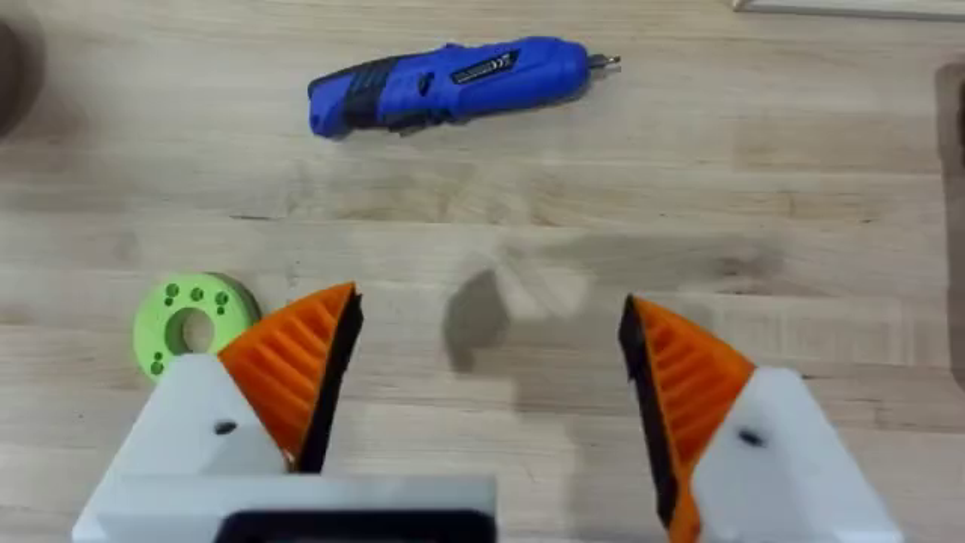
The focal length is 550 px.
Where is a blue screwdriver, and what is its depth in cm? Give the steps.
Position in the image: (445, 83)
Endpoints: (309, 110), (600, 56)
Size in the image = sqrt((600 - 309)**2 + (110 - 56)**2) = 296 px
Actual size ~ 22.0 cm
Distance = focal length * actual size / size in the image = 550 * 22.0 / 296 = 40.9 cm
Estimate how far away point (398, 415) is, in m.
0.413
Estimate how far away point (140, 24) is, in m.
0.447
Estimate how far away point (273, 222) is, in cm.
42.9
